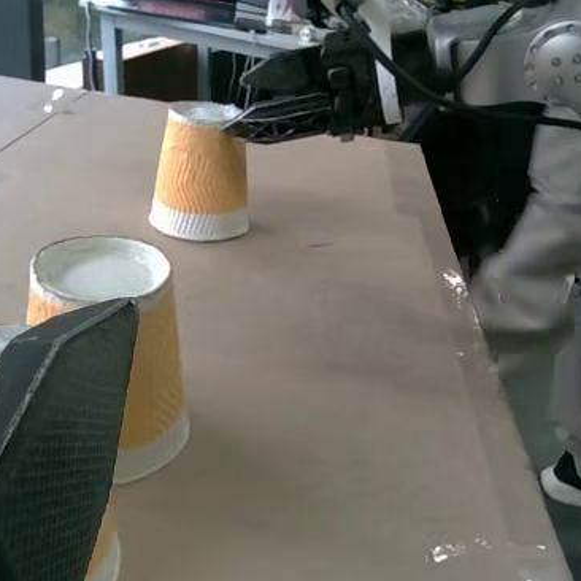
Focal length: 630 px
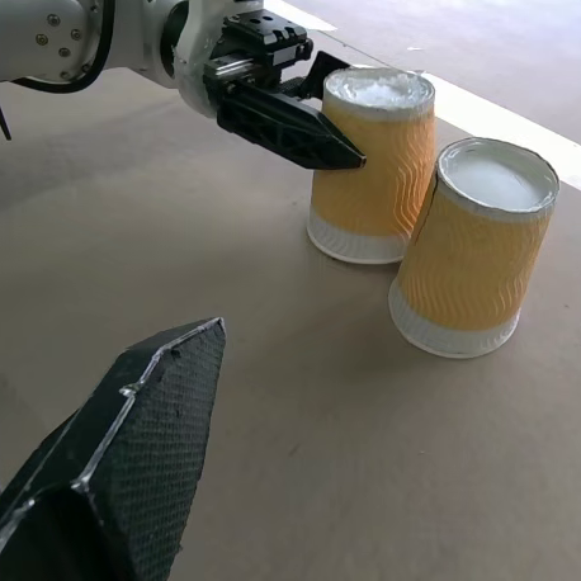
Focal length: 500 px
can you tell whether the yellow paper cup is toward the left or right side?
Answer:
Right
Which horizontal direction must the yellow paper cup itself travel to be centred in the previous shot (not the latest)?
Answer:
Right
